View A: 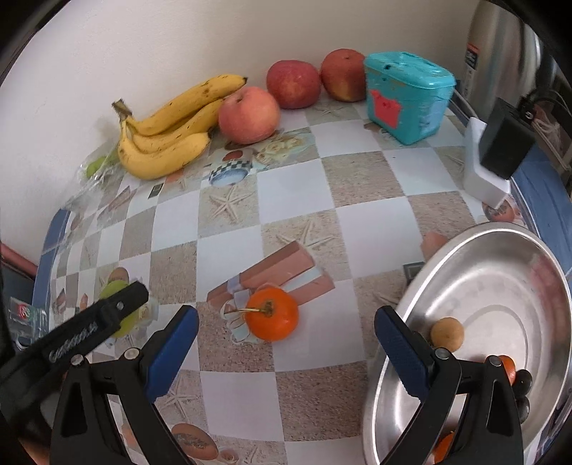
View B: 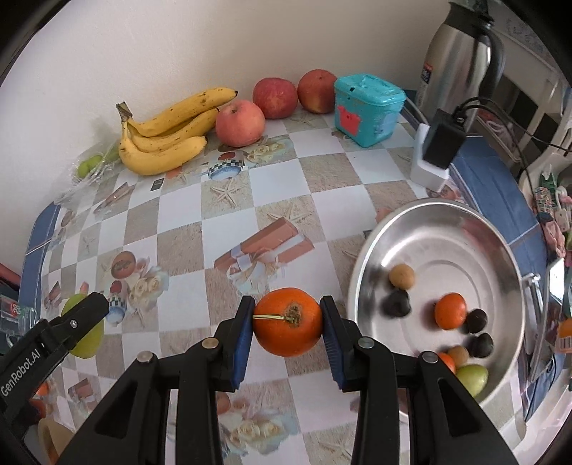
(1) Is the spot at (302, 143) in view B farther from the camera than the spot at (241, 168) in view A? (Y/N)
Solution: Y
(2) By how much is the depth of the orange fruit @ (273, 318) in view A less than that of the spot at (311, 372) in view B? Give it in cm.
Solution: 4
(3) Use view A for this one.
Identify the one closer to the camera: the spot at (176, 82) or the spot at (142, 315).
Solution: spot at (142, 315)
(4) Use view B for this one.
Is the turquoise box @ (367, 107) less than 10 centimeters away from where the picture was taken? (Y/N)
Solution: N
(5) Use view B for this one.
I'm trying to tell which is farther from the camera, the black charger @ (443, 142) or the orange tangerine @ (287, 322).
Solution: black charger
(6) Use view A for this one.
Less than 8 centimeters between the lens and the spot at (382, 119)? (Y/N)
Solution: N
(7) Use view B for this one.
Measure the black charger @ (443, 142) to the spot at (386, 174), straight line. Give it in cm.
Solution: 9
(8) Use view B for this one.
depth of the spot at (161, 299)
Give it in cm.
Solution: 22
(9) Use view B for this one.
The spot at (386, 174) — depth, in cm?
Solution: 25
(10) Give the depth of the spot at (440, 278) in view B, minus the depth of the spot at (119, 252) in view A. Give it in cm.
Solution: -4
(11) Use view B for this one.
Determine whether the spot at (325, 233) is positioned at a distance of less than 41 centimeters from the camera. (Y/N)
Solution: Y
